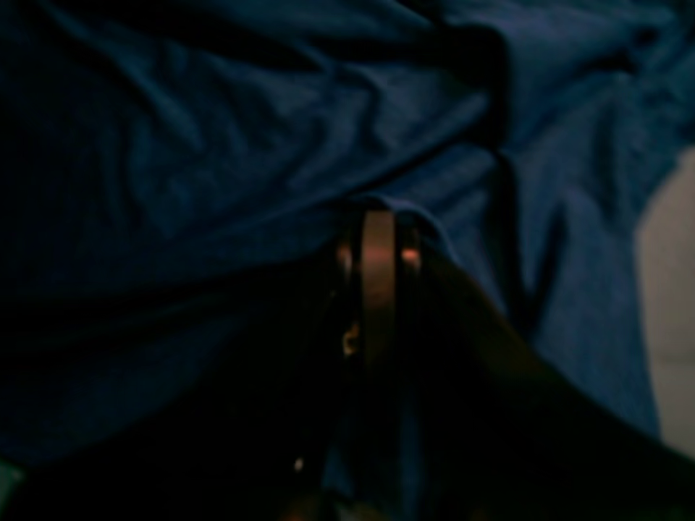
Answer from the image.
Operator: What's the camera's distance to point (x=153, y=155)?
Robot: Measured from the camera, point (x=153, y=155) is 25.0 cm away.
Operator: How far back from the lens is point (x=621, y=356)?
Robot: The z-distance from the camera to point (x=621, y=356) is 15.2 cm.
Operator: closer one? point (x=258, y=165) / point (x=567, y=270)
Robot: From the camera's viewpoint, the closer of point (x=258, y=165) and point (x=567, y=270) is point (x=567, y=270).
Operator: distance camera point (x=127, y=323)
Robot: The distance between the lens and point (x=127, y=323) is 22.2 cm.
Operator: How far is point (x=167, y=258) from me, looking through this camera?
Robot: In this image, the depth of point (x=167, y=258) is roughly 22.4 cm.
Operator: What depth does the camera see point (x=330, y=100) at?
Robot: From where the picture was taken, point (x=330, y=100) is about 22.8 cm away.
